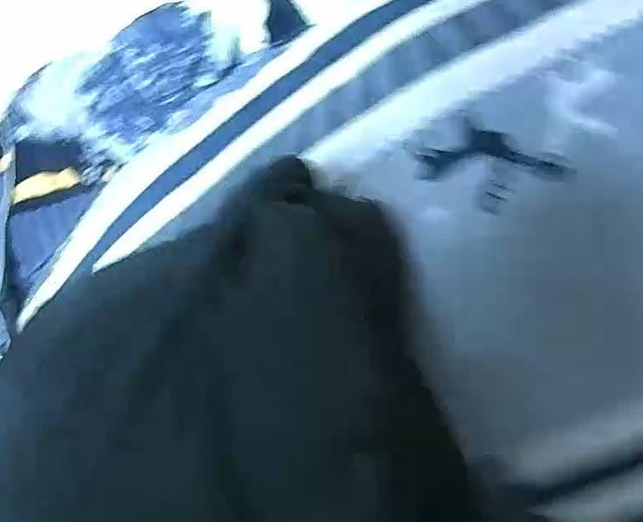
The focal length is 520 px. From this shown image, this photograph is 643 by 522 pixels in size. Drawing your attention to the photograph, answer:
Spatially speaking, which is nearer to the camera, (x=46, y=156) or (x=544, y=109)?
(x=544, y=109)

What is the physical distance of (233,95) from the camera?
2.401 ft

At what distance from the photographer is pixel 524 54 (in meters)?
0.329

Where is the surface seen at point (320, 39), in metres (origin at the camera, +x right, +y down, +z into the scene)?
(-0.012, -0.291, 0.642)

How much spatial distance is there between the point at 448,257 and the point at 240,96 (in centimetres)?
53.4

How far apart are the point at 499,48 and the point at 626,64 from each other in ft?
0.373

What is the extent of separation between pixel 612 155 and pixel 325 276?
15.5 centimetres

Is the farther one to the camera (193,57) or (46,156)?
(46,156)

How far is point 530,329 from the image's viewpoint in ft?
0.663

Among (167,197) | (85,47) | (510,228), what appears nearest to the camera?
(510,228)

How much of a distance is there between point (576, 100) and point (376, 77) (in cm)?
22.1

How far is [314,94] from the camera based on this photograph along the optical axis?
521 mm

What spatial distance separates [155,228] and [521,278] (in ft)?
1.573

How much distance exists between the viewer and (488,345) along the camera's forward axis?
211 mm

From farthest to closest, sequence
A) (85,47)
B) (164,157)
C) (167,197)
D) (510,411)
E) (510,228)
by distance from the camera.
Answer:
(85,47), (164,157), (167,197), (510,228), (510,411)

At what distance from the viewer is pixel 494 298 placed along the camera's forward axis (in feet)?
0.734

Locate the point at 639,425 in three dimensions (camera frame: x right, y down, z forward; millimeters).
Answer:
(109, 56, 149)

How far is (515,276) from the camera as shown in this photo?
0.223m

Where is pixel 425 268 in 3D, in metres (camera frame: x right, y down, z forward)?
(0.053, 0.004, 0.263)

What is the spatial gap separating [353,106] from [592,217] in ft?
0.891

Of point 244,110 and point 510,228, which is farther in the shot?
point 244,110

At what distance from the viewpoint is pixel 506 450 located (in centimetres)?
17.8

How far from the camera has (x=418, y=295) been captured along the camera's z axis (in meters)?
0.254
